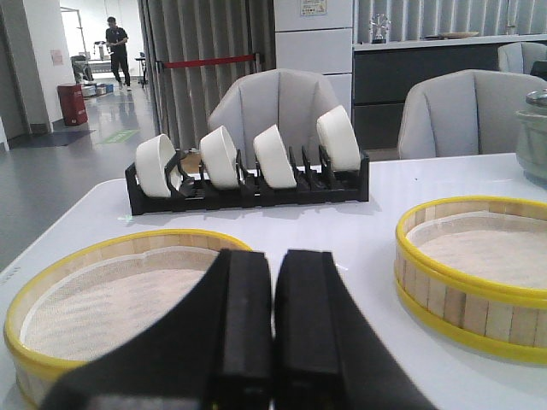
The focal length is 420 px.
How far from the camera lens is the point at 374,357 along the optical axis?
7.6 cm

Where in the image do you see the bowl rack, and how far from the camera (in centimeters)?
[249,193], 71.0 centimeters

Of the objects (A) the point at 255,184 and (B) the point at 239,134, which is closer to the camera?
(A) the point at 255,184

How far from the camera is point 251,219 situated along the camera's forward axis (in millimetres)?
666

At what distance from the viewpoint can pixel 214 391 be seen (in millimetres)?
70

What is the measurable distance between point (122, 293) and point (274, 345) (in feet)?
1.313

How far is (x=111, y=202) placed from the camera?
2.536 ft

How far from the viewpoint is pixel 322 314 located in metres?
0.086

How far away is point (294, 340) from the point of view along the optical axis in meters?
0.079

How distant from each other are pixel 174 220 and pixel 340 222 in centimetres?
26.6

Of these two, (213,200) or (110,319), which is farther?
(213,200)

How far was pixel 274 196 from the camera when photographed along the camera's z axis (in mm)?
709

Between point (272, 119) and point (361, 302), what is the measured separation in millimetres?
1179

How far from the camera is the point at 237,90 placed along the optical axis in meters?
1.542

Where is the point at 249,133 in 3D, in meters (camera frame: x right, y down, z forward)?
(-0.090, -0.195, 1.552)

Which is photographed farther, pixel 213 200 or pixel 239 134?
pixel 239 134

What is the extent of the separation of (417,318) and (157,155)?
1.539ft

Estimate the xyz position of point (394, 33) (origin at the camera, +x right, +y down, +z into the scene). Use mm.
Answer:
(877, -1113, 3079)
